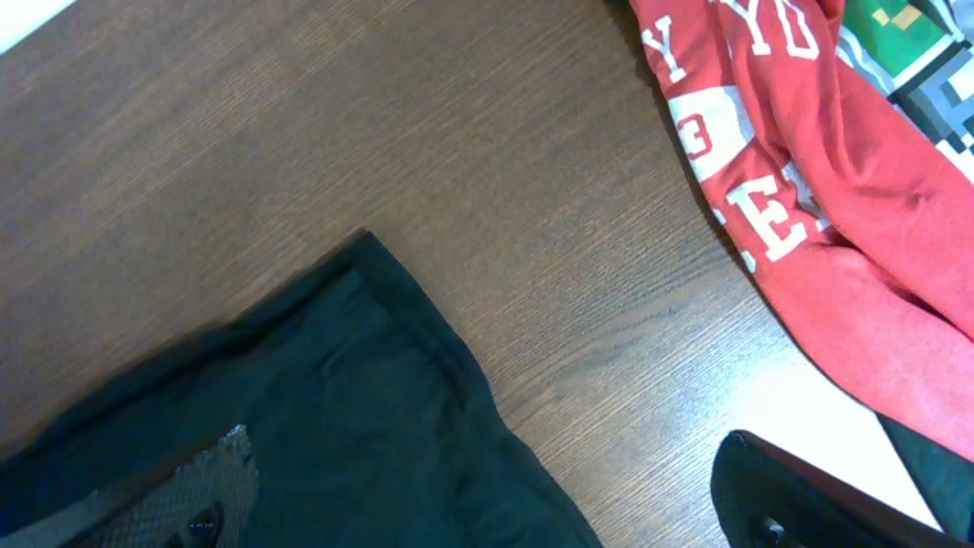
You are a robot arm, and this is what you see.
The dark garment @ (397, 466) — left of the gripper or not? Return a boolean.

True

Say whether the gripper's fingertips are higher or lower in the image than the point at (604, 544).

The gripper's fingertips are higher in the image.

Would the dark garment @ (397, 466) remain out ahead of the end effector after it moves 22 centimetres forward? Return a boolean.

False

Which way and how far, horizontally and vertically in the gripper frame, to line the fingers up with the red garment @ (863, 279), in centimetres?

The sideways and vertical offset from the gripper's axis to the red garment @ (863, 279) is 23.0 centimetres right and 5.6 centimetres down.

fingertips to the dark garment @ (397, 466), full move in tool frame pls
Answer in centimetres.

The gripper should go 5.6 centimetres left, 17.4 centimetres down and 16.4 centimetres forward.

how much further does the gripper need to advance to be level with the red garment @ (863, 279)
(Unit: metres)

Close to 0.198 metres.

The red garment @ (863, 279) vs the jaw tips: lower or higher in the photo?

In the photo, the red garment @ (863, 279) appears higher than the jaw tips.

